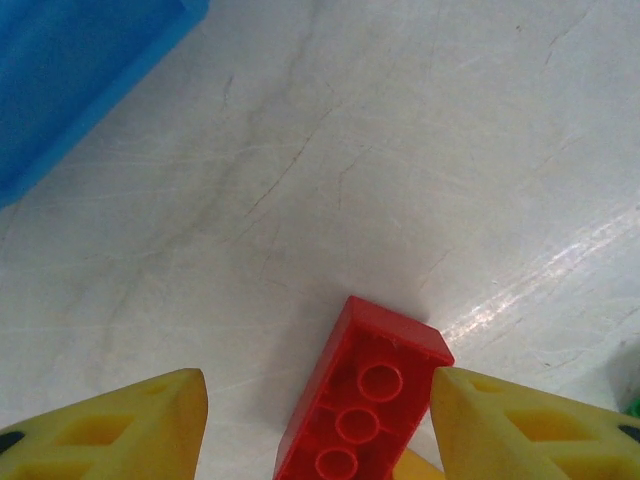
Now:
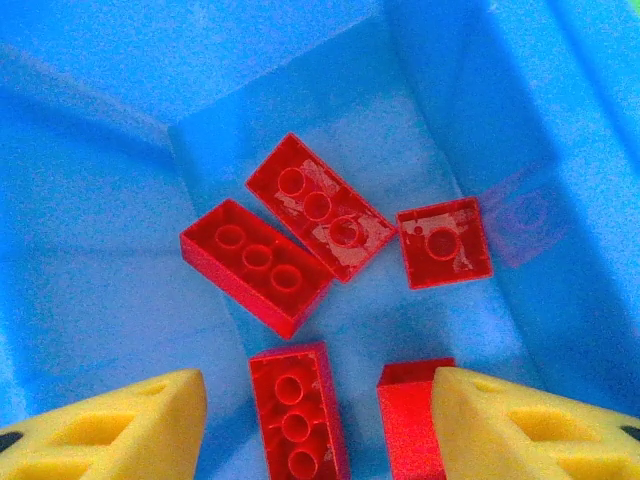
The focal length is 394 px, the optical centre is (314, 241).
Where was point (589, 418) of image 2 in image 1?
on the gripper
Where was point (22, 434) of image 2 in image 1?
on the gripper
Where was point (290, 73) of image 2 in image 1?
out of view
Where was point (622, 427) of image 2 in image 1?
on the gripper
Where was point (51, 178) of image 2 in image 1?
out of view
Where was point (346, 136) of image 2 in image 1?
out of view
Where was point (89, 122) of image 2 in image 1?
out of view
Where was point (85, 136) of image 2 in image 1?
out of view
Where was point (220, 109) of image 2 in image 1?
out of view
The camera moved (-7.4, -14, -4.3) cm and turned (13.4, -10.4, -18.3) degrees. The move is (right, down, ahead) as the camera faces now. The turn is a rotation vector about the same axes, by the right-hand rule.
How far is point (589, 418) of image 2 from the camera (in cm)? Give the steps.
In image 1: it moves with the camera, so can't triangulate
Depth ≈ 6.5 cm
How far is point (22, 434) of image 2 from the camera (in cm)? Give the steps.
In image 1: it moves with the camera, so can't triangulate
Depth ≈ 6.3 cm
